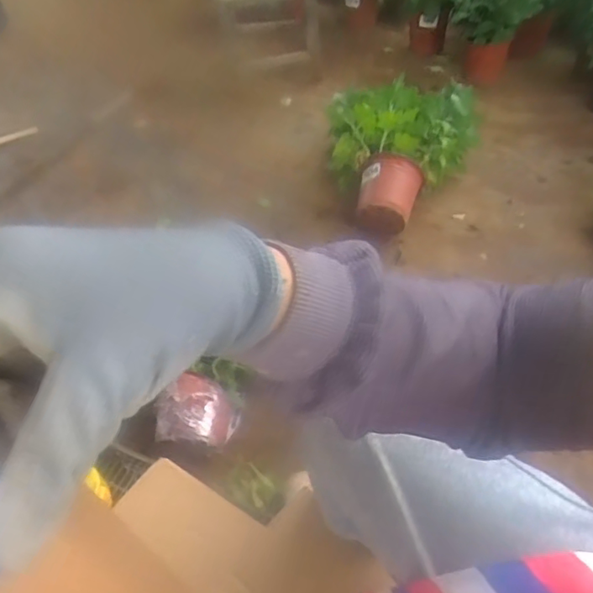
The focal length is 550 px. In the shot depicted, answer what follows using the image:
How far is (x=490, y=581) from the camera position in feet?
1.35

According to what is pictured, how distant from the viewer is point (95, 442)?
0.16 m

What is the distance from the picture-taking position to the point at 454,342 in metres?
0.29

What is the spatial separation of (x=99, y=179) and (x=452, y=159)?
2.941 ft

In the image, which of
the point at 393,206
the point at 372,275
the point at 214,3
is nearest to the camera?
the point at 372,275

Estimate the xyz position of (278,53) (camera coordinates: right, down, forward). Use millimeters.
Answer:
(-55, -740, 1680)

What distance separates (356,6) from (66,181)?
1175 millimetres

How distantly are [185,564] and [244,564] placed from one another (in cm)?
6.8

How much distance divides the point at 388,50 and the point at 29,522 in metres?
2.47

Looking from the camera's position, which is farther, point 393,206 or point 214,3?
point 214,3

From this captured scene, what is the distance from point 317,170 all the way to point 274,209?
7.09 inches

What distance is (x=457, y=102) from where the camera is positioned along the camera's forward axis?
144.2cm

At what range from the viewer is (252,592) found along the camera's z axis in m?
0.62

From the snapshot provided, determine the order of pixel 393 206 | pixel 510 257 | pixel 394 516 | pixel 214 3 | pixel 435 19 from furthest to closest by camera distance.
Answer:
pixel 435 19 → pixel 214 3 → pixel 510 257 → pixel 393 206 → pixel 394 516

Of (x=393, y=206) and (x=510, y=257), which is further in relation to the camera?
(x=510, y=257)

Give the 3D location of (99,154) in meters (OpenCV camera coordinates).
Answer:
(-0.491, -0.355, 1.377)

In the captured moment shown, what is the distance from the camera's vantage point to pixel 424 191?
1378 mm

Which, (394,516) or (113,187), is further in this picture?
(113,187)

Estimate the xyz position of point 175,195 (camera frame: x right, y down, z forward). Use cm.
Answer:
(-30.4, -25.5, 139.1)

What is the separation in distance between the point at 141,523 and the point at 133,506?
0.02 meters

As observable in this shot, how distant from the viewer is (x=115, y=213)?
4.545 ft

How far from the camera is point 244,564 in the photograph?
639mm

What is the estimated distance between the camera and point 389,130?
1.40 meters
